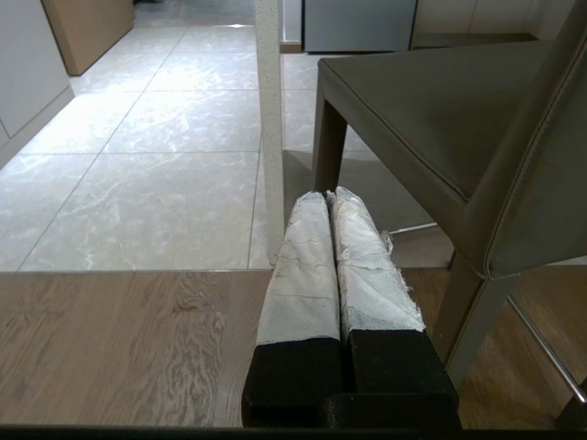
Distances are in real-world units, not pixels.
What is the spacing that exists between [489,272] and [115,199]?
1189mm

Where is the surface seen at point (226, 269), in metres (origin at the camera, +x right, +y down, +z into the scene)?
(-0.172, 0.128, 1.030)

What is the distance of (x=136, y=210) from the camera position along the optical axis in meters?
1.213

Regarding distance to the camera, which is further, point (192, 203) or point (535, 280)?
point (192, 203)

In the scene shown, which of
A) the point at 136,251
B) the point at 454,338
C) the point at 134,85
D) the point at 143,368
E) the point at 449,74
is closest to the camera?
the point at 454,338

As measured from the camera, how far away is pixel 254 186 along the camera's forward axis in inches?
51.47

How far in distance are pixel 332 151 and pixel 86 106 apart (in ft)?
5.127

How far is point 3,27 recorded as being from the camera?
138.6 cm

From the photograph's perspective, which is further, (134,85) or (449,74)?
(134,85)

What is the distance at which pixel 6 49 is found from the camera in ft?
4.572

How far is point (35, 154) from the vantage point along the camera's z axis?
1456mm

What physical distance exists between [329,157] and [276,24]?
0.805 feet

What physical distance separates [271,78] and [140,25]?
8.282 feet

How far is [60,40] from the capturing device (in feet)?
6.394

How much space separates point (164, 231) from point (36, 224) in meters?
0.382

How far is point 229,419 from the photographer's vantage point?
2.424 feet

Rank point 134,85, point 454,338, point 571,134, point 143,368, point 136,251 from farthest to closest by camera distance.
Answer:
point 134,85 → point 136,251 → point 143,368 → point 454,338 → point 571,134

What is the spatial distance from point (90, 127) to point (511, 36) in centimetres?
229.8

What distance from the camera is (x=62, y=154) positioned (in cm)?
145.5

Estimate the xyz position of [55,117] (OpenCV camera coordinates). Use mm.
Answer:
(-1016, -439, 1690)

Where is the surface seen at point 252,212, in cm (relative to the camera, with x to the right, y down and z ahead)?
(-12.1, -2.3, 120.3)

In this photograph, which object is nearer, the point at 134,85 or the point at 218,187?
the point at 218,187

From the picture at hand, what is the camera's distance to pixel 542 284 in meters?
0.979
